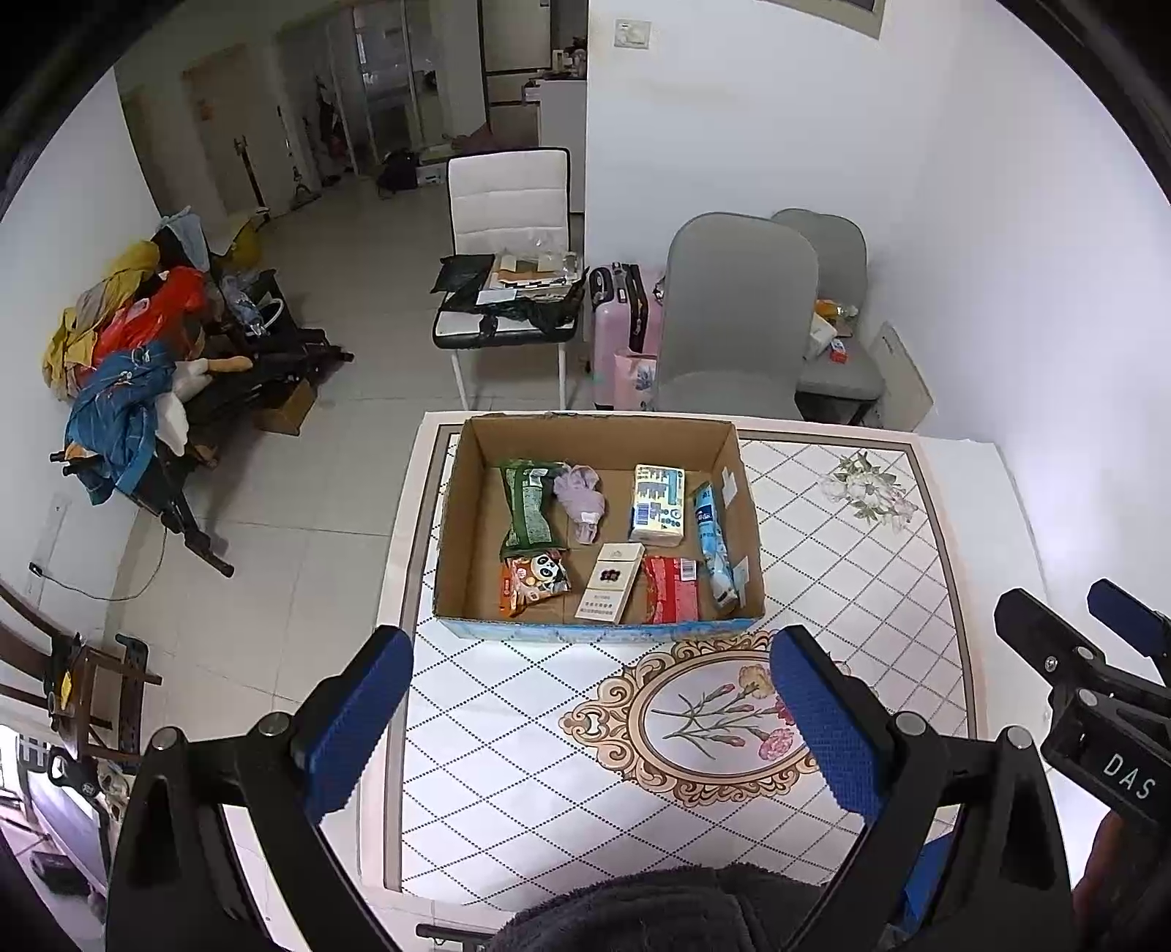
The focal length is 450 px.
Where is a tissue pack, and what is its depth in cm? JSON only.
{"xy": [657, 506], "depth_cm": 53.6}
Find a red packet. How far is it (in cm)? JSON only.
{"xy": [672, 590], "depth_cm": 49.8}
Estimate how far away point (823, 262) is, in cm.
114.5
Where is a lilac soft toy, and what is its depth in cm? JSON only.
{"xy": [582, 499], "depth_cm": 55.3}
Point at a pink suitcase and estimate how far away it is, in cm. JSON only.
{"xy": [623, 323], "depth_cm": 120.0}
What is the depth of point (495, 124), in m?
2.702
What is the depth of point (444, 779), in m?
0.419
